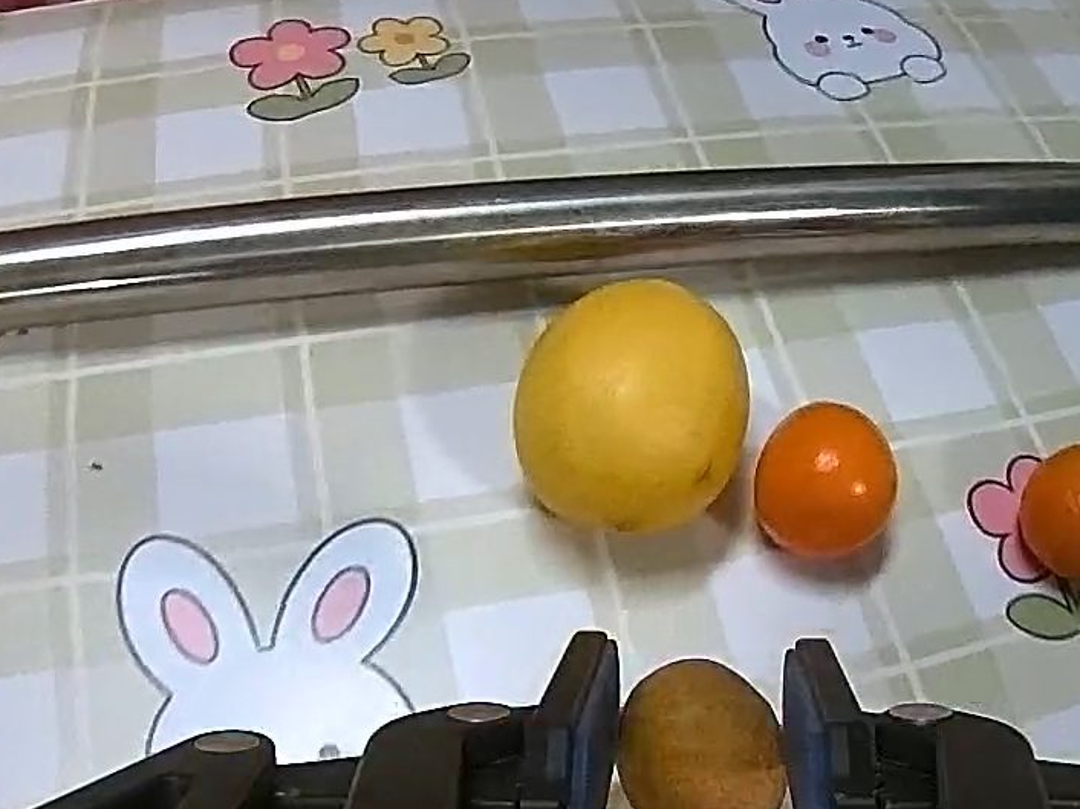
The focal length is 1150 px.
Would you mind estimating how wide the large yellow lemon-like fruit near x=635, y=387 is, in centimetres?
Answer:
5.3
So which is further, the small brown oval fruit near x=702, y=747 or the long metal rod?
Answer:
long metal rod
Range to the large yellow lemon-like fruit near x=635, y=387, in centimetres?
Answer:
25.0
